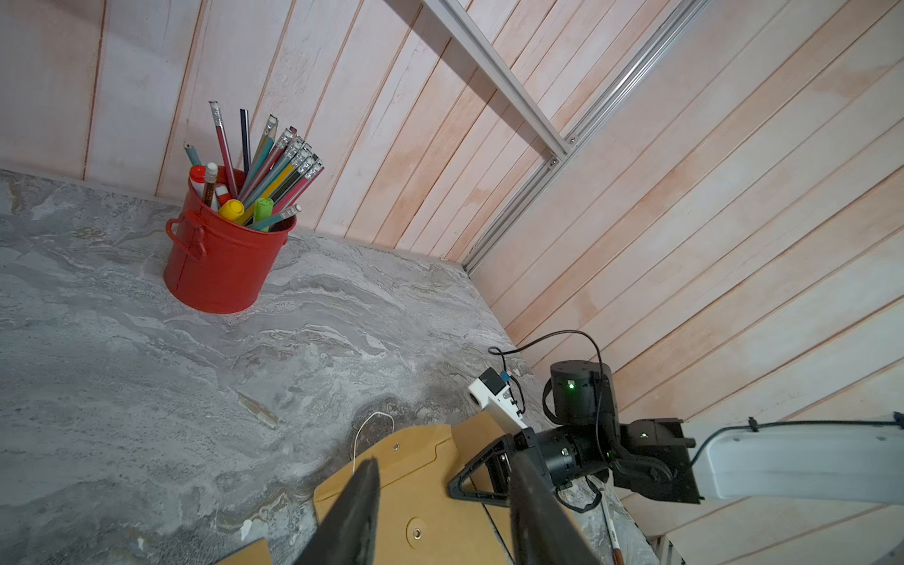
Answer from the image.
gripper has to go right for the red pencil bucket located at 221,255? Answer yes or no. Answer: No.
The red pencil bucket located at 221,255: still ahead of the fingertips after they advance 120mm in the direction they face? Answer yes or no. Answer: Yes.
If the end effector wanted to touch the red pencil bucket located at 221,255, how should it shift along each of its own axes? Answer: 211mm left / 21mm down / 220mm forward.
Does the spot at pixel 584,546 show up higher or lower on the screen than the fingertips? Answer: Lower.
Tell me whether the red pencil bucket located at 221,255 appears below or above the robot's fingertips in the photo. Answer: Above.
